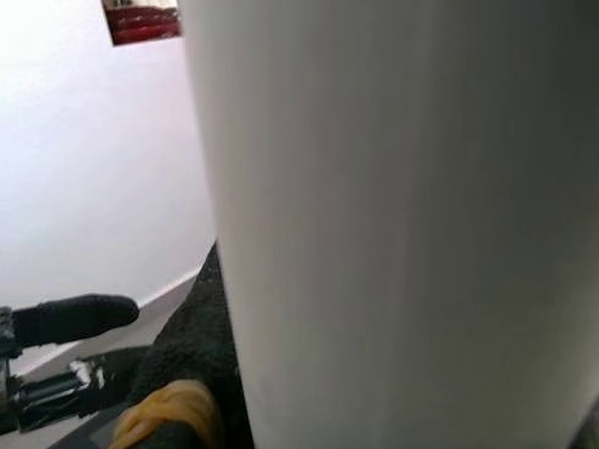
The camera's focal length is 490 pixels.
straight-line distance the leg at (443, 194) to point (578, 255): 0.6 in
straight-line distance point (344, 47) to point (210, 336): 1.7 in
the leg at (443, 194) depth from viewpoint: 1.8 in
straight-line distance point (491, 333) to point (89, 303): 11.9 in
